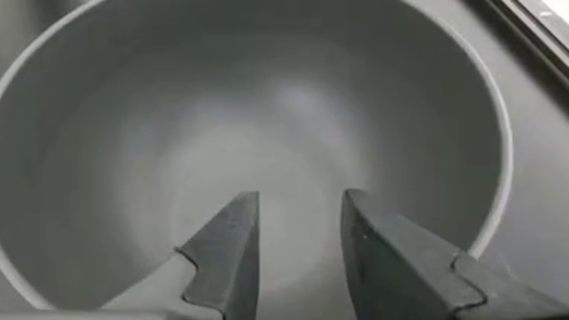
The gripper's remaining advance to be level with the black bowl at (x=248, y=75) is 0.09 metres.
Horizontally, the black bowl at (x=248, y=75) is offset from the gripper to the left.
